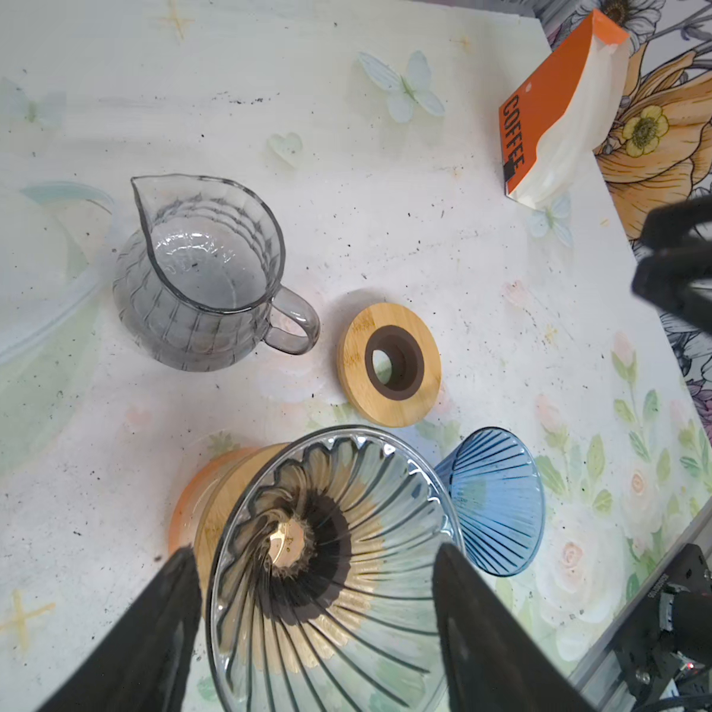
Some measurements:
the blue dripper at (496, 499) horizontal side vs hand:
Right.
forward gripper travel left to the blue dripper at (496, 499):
6.9 in.
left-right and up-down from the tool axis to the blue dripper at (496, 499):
Right by 5.8 in, down by 6.5 in.
